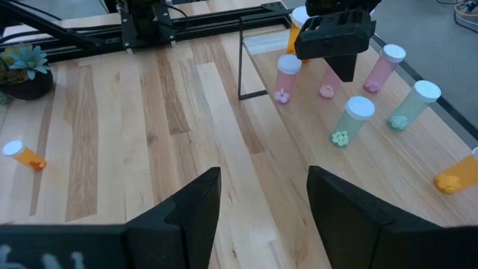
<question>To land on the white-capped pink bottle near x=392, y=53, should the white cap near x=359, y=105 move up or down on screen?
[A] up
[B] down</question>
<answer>A</answer>
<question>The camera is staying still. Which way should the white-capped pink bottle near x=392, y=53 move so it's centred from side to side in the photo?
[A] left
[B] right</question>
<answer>A</answer>
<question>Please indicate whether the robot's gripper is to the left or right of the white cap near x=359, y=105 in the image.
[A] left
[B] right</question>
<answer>A</answer>
